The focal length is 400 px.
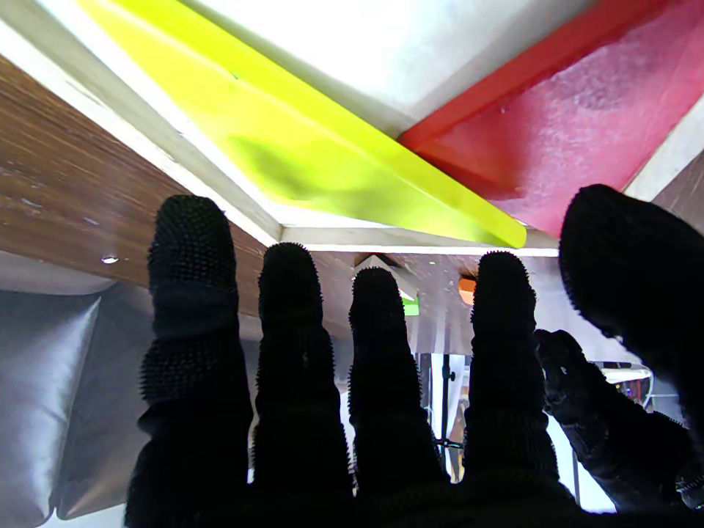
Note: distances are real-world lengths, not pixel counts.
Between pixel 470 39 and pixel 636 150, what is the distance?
0.05m

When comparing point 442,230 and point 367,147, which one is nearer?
point 367,147

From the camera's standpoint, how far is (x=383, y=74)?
0.09m

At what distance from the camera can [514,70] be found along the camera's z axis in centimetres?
8.4

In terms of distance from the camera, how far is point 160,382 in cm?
9.3

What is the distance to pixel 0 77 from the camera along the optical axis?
0.350ft

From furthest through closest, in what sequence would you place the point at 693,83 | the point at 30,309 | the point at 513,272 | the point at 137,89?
the point at 30,309
the point at 513,272
the point at 137,89
the point at 693,83

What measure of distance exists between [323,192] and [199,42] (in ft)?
0.18

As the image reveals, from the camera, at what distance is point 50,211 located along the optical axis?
0.636ft

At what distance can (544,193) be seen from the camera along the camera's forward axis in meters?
0.12

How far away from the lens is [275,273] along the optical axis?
110mm

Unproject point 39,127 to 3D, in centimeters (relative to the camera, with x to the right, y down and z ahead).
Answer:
(-9.8, -4.3, 12.8)

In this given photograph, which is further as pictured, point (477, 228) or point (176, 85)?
point (477, 228)

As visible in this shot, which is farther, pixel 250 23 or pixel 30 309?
pixel 30 309

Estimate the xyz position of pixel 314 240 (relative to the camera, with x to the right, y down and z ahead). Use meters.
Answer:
(-0.017, -0.011, 0.190)

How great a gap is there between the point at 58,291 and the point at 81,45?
1.134 ft

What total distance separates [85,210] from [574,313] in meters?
0.36

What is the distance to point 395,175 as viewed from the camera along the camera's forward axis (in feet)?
0.35

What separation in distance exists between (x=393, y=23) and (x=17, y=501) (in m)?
0.44

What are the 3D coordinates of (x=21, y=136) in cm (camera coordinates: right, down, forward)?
(-10.8, -4.2, 13.4)

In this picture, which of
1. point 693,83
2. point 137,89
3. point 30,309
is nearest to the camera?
point 693,83

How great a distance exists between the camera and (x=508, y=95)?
0.281 feet

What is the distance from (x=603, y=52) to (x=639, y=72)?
0.01 metres
